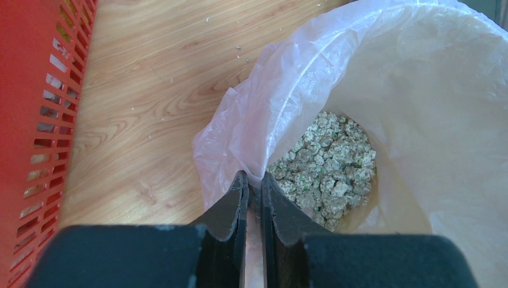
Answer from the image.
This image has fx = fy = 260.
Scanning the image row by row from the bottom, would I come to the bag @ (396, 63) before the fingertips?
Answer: no
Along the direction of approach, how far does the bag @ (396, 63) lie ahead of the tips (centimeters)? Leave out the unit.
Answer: 11.9
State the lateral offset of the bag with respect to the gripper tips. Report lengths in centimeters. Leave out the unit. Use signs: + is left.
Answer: -12.2
